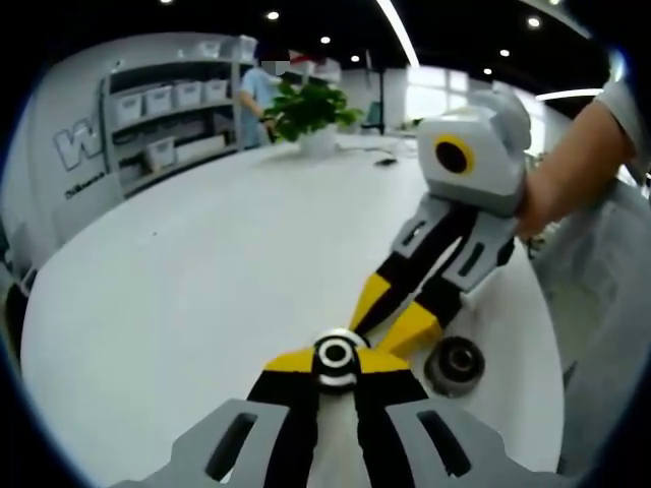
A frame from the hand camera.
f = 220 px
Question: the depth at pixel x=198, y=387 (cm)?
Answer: 10.9cm

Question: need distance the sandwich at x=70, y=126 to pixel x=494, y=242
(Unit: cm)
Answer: sandwich not visible

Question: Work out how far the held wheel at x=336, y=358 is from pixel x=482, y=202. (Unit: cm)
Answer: 13.2cm

